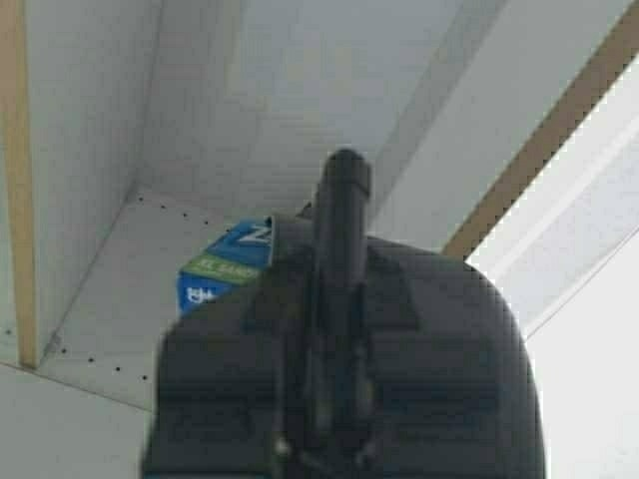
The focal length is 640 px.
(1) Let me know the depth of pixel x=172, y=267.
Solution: 777 millimeters from the camera.
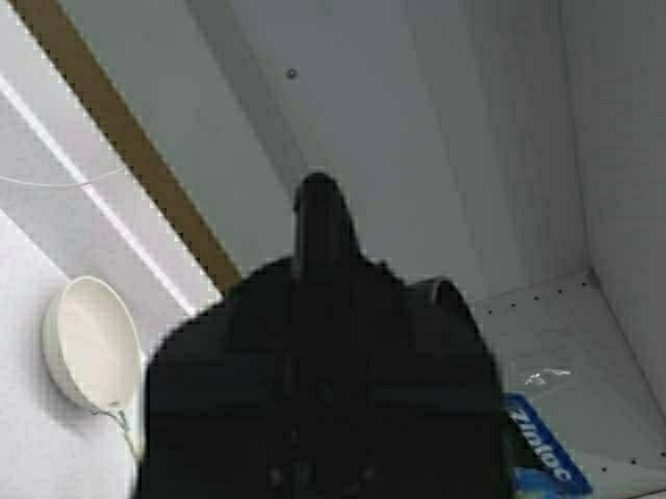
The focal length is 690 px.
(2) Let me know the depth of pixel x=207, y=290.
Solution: 856 millimeters from the camera.
